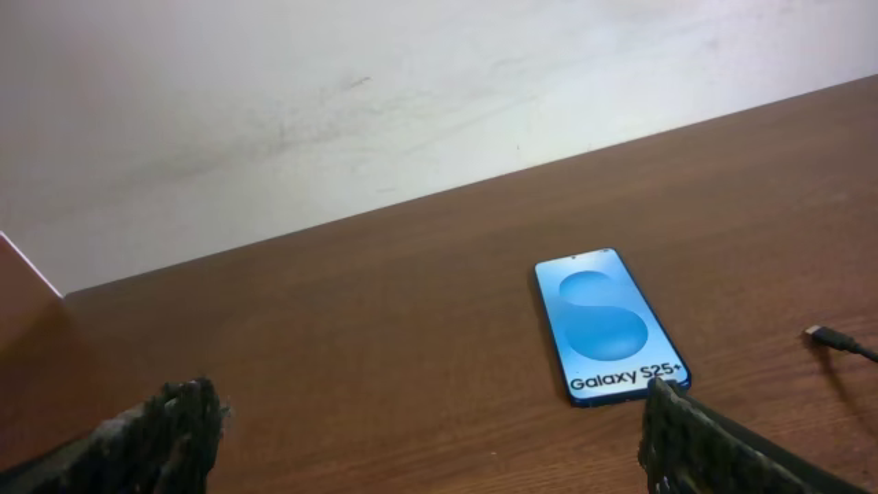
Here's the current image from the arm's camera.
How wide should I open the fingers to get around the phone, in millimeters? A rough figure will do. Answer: 75 mm
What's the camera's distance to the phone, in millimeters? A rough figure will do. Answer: 302 mm
